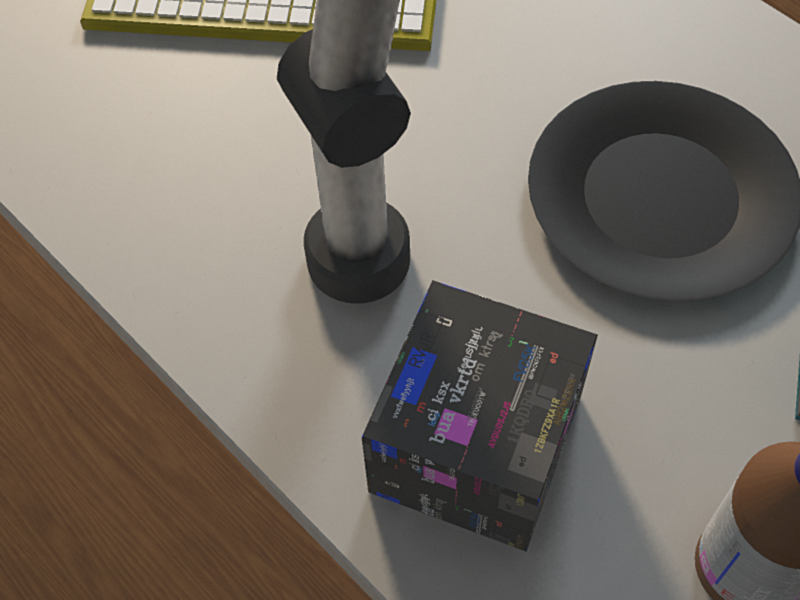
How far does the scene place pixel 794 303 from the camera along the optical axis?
817 millimetres

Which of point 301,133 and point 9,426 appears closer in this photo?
point 301,133

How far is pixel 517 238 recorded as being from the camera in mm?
851

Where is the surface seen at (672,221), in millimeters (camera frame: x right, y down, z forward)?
(207, -60, 851)

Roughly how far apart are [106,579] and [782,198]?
1149 millimetres

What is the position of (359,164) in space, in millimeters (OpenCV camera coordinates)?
(-25, -83, 689)

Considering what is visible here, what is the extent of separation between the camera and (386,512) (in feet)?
2.44

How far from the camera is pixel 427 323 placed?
70.8 cm

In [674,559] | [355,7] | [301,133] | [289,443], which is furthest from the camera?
[301,133]

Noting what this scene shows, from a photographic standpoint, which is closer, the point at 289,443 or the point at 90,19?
the point at 289,443

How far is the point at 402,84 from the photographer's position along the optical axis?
36.65 inches

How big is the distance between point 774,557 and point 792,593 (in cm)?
6.0

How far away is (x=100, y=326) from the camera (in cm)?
182.7

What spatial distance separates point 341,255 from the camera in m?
0.80

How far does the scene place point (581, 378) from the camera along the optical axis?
0.69 meters

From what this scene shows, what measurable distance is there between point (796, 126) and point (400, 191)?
32.3cm

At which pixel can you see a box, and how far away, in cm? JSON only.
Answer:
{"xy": [477, 413], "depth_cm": 67.6}

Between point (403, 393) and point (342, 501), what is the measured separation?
0.11m
